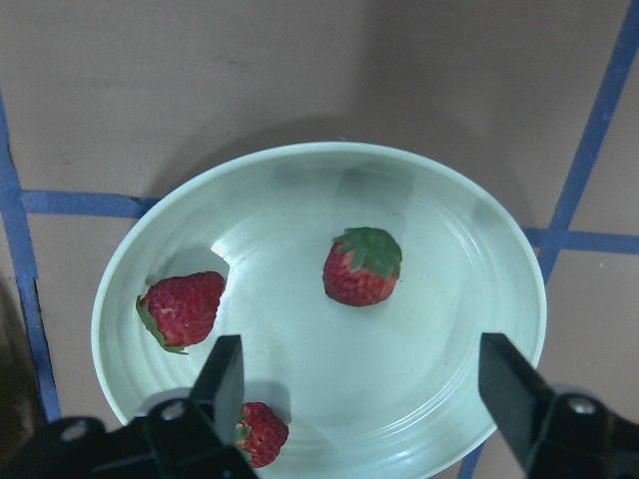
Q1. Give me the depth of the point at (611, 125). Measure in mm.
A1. Maybe 194 mm.

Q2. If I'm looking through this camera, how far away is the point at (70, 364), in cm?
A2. 23 cm.

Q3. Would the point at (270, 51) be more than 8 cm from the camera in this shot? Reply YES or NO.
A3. YES

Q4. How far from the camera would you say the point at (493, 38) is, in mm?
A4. Approximately 175 mm.

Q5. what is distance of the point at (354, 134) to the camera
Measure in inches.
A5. Depth: 7 in.

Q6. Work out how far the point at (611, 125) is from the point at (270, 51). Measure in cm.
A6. approx 14 cm

